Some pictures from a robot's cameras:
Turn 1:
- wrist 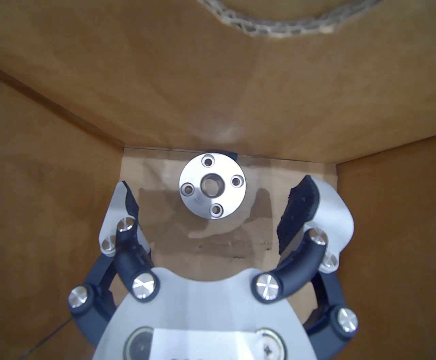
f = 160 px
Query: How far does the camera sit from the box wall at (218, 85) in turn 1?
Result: Estimated at 63 mm.
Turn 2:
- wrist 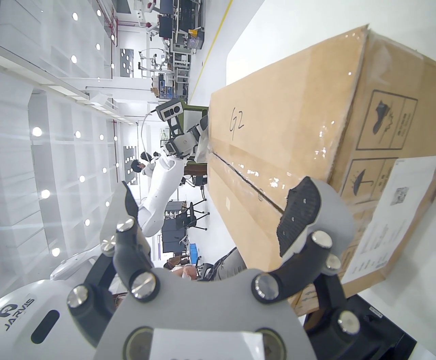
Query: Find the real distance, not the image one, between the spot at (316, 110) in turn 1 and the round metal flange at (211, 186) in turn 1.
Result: That's roughly 106 mm.
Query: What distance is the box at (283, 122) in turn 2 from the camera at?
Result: Maybe 122 mm.
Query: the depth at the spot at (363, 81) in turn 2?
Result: Somewhere near 77 mm.
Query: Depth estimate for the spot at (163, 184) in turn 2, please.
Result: Roughly 559 mm from the viewpoint.
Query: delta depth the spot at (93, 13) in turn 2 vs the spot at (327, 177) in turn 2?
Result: Close to 4790 mm.
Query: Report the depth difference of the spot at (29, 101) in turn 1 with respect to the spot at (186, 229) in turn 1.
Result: Depth difference is -83 mm.
